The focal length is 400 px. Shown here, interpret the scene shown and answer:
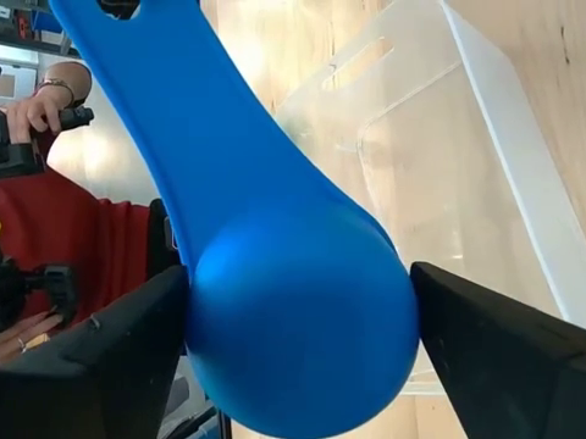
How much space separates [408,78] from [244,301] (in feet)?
0.851

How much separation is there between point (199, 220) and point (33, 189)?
0.716 m

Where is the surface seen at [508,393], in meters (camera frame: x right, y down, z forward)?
(0.038, 0.031, 0.072)

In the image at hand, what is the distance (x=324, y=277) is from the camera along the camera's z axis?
0.271ft

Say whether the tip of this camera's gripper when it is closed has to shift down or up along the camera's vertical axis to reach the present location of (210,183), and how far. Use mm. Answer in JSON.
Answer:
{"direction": "up", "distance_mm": 27}

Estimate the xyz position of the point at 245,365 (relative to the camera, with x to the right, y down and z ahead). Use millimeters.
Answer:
(-10, 31, 85)

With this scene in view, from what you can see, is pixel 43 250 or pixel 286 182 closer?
pixel 286 182

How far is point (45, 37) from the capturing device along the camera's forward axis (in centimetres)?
289.0

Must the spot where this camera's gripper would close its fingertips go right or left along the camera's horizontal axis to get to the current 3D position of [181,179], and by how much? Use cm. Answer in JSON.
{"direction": "left", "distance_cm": 3.0}

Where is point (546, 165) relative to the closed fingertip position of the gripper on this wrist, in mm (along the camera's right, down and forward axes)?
(132, -47, 109)

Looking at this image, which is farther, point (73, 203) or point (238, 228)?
point (73, 203)

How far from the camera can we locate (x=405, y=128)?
11.64 inches

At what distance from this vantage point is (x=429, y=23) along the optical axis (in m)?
0.277

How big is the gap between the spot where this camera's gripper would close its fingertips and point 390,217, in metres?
0.212

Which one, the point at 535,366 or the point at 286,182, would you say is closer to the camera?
the point at 535,366

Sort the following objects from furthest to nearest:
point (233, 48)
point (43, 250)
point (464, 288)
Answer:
1. point (43, 250)
2. point (233, 48)
3. point (464, 288)

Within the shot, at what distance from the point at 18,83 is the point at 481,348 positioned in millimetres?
3632

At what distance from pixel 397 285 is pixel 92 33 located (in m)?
0.087

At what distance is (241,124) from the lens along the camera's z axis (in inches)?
3.67

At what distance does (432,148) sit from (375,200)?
0.061 m

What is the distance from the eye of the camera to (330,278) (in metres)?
0.083

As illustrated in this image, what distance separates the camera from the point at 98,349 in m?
0.059

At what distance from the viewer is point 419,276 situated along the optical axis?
10.3 cm

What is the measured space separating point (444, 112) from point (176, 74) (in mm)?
226

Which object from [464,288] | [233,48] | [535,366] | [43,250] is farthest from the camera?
[43,250]

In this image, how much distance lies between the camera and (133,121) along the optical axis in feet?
0.294

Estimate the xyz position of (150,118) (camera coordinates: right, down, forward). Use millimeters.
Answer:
(-33, -24, 90)
